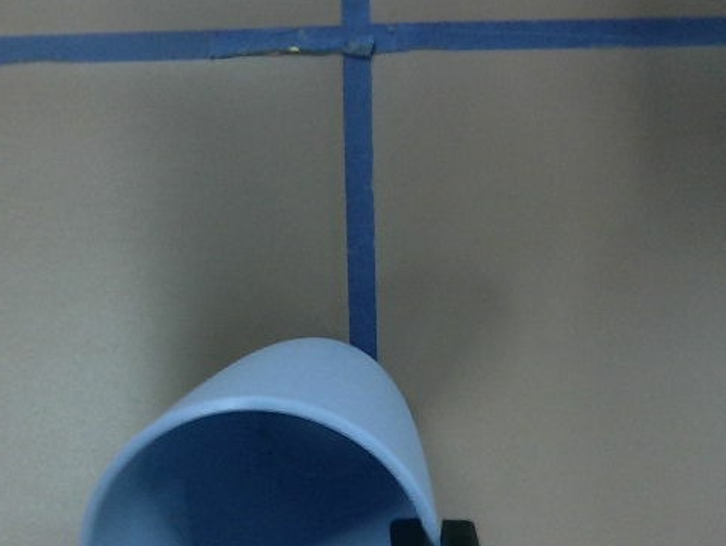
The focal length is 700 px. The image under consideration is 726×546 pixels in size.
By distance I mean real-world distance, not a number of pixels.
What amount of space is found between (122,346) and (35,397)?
0.036 m

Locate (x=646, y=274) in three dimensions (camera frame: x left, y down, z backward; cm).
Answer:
(-10.2, 0.1, -25.1)

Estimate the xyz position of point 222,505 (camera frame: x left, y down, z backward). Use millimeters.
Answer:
(43, 71, -213)

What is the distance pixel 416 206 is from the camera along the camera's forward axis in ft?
0.818

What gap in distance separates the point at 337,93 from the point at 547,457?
15.0cm

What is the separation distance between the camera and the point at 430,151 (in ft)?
0.816

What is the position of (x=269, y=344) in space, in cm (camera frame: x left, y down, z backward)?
(3.3, 2.6, -25.1)

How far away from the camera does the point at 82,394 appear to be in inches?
9.86

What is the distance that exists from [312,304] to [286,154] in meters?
0.053

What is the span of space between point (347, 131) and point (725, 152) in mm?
134

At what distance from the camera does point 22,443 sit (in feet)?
0.823

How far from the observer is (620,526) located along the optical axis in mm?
255

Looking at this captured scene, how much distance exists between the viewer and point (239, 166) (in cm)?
24.8

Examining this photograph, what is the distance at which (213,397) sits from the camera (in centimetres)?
14.9

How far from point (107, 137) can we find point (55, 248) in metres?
0.043

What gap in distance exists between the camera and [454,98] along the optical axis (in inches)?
9.77

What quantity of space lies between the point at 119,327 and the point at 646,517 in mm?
204

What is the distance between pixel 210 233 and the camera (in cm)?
24.9
